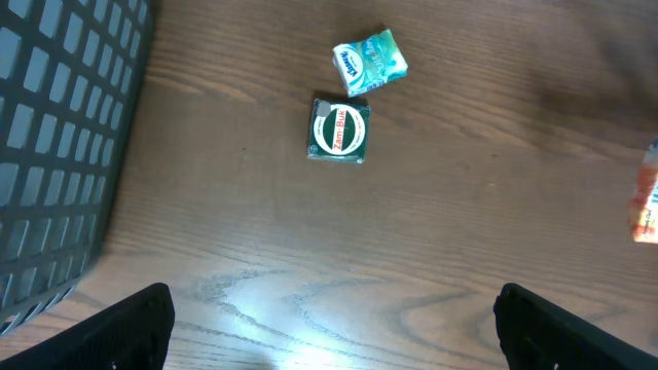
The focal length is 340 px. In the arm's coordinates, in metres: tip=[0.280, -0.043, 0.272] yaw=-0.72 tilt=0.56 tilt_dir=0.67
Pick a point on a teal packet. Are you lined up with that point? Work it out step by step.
Teal packet: at (368, 61)
Spot straight below the gripper: (302, 239)
Error right in the image ≈ 0.066 m
Error up in the image ≈ 0.193 m
Image right, in the arm's axes = (cos(yaw), sin(yaw)) = (cos(-0.72), sin(-0.72)) = (0.752, -0.659)
Image up, in the arm's axes = (-sin(yaw), cos(yaw)) = (0.659, 0.752)
Move = error right × image right + error up × image up = 0.066 × (0.752, -0.659) + 0.193 × (0.659, 0.752) = (0.177, 0.102) m
Target = tip + move = (0.280, -0.043) + (0.177, 0.102) = (0.457, 0.059) m
Length of the move = √(0.177² + 0.102²) = 0.204 m
Lined up (within 0.02 m)? 0.204 ≥ 0.02, so no
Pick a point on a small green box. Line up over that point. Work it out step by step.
Small green box: at (341, 118)
Spot straight below the gripper: (302, 239)
Error right in the image ≈ 0.040 m
Error up in the image ≈ 0.132 m
Image right, in the arm's axes = (cos(yaw), sin(yaw)) = (cos(-0.72), sin(-0.72)) = (0.752, -0.659)
Image up, in the arm's axes = (-sin(yaw), cos(yaw)) = (0.659, 0.752)
Move = error right × image right + error up × image up = 0.040 × (0.752, -0.659) + 0.132 × (0.659, 0.752) = (0.117, 0.073) m
Target = tip + move = (0.280, -0.043) + (0.117, 0.073) = (0.397, 0.030) m
Length of the move = √(0.117² + 0.073²) = 0.138 m
Lined up before moving (within 0.02 m)? 0.138 ≥ 0.02, so no
